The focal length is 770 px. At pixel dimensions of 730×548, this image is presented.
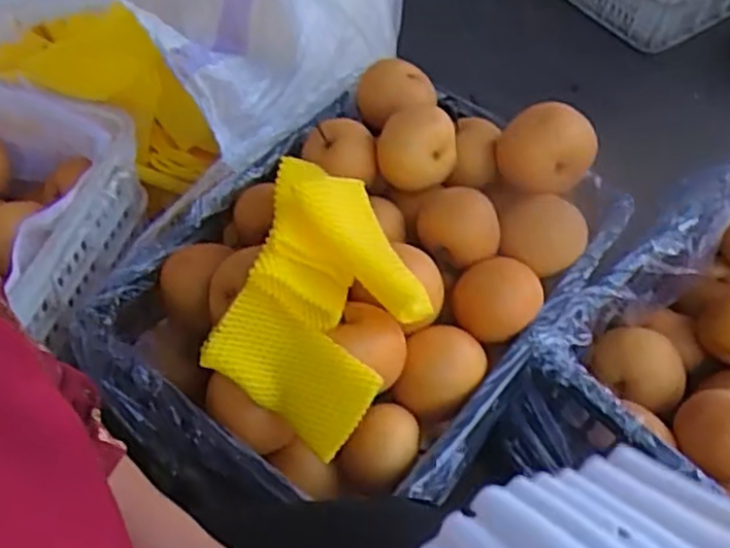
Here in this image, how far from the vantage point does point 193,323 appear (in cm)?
74.2

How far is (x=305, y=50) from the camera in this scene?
2.678 ft

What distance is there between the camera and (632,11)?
4.379 ft

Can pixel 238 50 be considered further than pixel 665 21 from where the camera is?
No

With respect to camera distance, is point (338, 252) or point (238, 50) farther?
point (238, 50)

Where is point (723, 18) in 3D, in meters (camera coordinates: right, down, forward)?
(0.625, -0.447, 1.337)

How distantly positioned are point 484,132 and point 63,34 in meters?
0.42

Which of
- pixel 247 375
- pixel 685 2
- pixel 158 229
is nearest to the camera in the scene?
pixel 247 375

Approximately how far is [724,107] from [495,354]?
0.95 m

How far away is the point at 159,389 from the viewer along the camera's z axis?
2.098 ft

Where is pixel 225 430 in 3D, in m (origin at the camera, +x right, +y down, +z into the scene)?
(-0.114, 0.127, 0.624)

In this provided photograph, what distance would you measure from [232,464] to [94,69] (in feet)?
1.36

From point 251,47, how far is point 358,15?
0.435 ft

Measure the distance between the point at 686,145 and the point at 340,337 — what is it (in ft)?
3.64

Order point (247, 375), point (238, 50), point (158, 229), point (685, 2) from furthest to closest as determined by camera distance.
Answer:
point (685, 2), point (238, 50), point (158, 229), point (247, 375)

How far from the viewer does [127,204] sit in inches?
32.00

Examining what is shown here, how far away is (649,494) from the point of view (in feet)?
1.23

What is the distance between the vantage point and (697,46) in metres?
1.37

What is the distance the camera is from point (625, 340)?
0.82m

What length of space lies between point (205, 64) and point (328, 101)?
0.14 m

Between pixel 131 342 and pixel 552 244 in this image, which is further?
pixel 552 244

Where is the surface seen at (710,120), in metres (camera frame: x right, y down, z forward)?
(0.646, -0.288, 1.431)

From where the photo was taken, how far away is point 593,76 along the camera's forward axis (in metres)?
1.47
